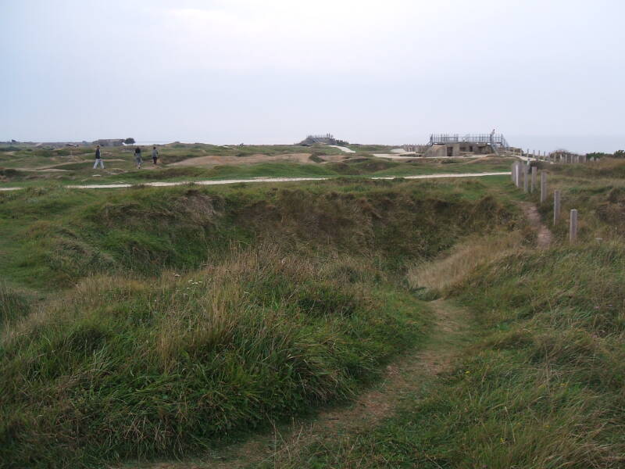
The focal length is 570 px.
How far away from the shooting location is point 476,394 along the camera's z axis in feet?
17.0

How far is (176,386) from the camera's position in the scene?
15.8 ft

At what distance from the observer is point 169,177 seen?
26594mm

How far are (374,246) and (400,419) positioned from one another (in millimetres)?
14120

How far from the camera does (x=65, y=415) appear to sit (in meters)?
4.40

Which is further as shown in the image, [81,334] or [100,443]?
[81,334]

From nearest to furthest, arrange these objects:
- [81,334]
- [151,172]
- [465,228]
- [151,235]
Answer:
[81,334]
[151,235]
[465,228]
[151,172]

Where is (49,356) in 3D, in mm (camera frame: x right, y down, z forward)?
(-2324, 1081, 5078)

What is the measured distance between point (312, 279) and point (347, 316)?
31.4 inches

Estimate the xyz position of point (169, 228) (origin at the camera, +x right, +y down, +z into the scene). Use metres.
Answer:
(-3.94, -0.16, 15.88)

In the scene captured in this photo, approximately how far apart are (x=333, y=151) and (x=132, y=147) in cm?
2218

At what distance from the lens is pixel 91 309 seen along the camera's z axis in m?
6.19

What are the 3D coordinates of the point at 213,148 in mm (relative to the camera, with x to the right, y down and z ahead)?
(-10590, -9250, 61562)

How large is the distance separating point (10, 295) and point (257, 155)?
112ft

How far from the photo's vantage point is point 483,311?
27.4 feet

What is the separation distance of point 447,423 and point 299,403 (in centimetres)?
129

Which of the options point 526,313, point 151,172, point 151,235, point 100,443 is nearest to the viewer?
point 100,443

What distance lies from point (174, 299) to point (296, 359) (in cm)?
173

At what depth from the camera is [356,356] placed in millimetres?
5988

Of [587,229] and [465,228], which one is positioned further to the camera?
[465,228]

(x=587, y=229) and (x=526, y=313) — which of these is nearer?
(x=526, y=313)

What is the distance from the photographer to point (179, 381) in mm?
4816

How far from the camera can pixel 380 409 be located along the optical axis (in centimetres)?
525
